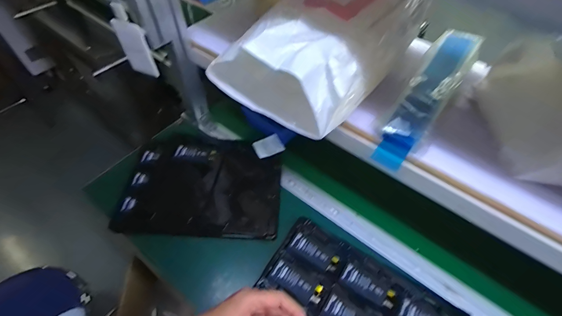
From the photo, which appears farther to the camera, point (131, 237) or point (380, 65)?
point (131, 237)

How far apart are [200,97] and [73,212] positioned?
1438 millimetres

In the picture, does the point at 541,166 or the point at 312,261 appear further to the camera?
the point at 312,261

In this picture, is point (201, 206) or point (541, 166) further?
point (201, 206)

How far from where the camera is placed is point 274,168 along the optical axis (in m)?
0.65

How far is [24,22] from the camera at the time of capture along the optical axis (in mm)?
1433

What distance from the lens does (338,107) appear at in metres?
0.41

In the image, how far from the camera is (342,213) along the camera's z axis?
2.056 feet

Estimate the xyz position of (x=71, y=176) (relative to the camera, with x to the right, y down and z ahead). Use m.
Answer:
(-1.120, 0.098, 1.560)

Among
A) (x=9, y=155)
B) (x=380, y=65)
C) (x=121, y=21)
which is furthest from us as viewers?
(x=9, y=155)

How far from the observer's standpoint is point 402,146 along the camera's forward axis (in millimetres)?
427

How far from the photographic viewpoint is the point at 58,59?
5.584 feet

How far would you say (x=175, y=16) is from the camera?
55.0 cm

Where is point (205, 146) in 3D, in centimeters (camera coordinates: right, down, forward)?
(-17.7, -2.7, 68.3)

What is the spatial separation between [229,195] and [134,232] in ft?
0.65

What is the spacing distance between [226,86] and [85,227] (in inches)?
67.11

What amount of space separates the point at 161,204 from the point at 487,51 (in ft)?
2.35

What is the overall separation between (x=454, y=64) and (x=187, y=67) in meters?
0.52

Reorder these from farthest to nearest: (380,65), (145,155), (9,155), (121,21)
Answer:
(9,155)
(145,155)
(121,21)
(380,65)

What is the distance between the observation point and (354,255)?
546mm

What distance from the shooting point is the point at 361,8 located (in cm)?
41.0

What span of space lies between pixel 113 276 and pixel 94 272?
0.06 meters

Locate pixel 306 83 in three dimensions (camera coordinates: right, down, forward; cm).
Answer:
(3.2, -9.3, 36.4)
